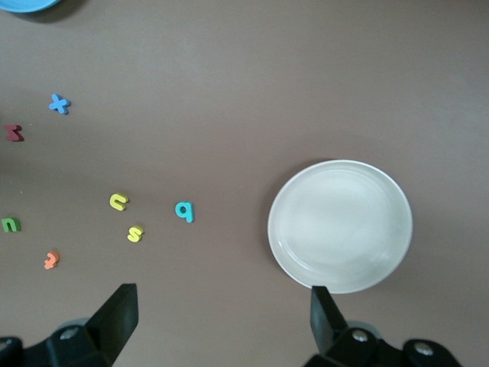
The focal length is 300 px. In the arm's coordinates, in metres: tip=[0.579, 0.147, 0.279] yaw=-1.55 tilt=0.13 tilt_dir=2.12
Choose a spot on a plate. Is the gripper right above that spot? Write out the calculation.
Plate: pixel (340, 218)
Going straight down, the gripper lands at: (258, 190)
Gap right in the picture ≈ 0.121 m
Gap up in the picture ≈ -0.040 m
Picture right, in the arm's axes = (cos(yaw), sin(yaw)) = (cos(-1.55), sin(-1.55)) = (0.021, -1.000)
Picture up, in the arm's axes = (-sin(yaw), cos(yaw)) = (1.000, 0.021)
Move = gap right × picture right + gap up × picture up = 0.121 × (0.021, -1.000) + (-0.040) × (1.000, 0.021) = (-0.037, -0.122) m
Goal = tip + move = (0.579, 0.147) + (-0.037, -0.122) = (0.542, 0.025) m
Distance to move = √((-0.037)² + (-0.122)²) = 0.127 m
Lined up (within 0.02 m)? 0.127 ≥ 0.02, so no
